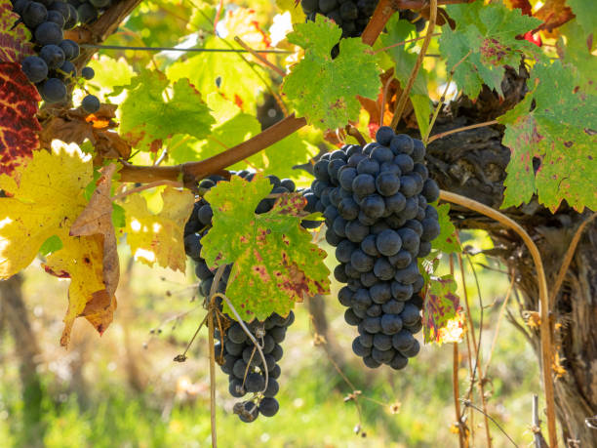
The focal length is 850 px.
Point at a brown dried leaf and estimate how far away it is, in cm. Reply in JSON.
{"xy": [101, 227], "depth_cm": 59.5}
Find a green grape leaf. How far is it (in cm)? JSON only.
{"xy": [261, 249], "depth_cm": 62.8}
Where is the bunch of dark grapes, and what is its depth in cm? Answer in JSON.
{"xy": [235, 337], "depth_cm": 64.6}
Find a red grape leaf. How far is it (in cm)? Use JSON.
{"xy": [442, 311], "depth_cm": 64.0}
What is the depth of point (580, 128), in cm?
67.0
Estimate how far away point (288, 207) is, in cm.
62.6
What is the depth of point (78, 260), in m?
0.622
